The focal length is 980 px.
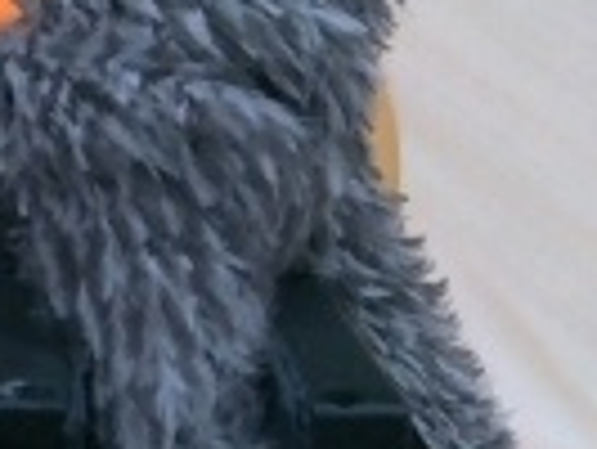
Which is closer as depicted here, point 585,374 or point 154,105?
point 154,105

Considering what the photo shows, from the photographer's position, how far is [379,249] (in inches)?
4.05

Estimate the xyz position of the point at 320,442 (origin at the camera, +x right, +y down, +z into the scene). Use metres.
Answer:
(0.001, 0.016, 0.075)

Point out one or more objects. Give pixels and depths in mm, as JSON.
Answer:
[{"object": "grey furry cloth", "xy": [177, 141], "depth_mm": 85}]

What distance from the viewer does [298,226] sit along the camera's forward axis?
0.304ft

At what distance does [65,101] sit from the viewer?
3.36 inches

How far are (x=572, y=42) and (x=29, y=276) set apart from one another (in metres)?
0.246

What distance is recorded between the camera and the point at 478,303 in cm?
23.0

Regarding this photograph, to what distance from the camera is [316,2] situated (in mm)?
93

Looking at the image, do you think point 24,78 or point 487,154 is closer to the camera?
point 24,78

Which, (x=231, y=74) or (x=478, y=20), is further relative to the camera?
(x=478, y=20)

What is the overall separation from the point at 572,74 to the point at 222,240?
0.740ft

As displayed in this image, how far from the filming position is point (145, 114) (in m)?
0.084

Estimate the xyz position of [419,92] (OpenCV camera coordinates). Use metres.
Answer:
(0.029, -0.034, 0.270)

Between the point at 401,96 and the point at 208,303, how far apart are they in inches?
7.49

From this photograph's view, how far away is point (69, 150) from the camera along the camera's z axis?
84mm

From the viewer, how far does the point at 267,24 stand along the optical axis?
0.091 m
